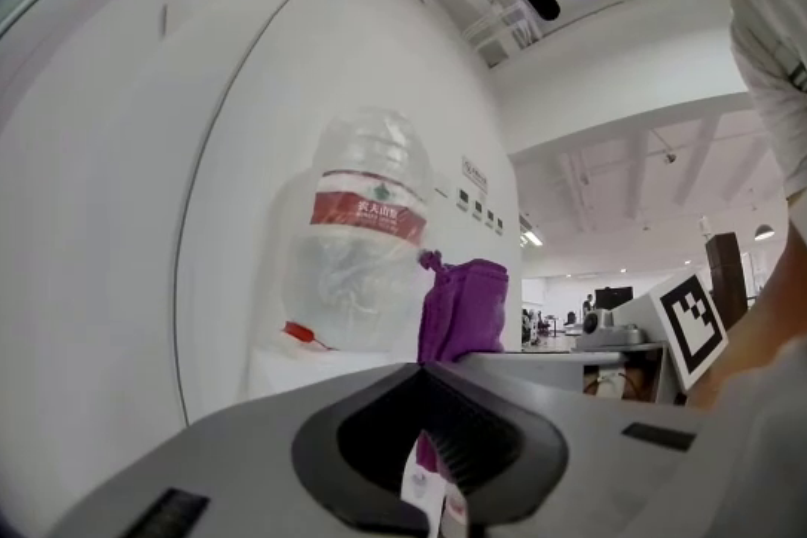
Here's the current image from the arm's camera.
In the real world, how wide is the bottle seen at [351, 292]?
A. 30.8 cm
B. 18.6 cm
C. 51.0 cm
B. 18.6 cm

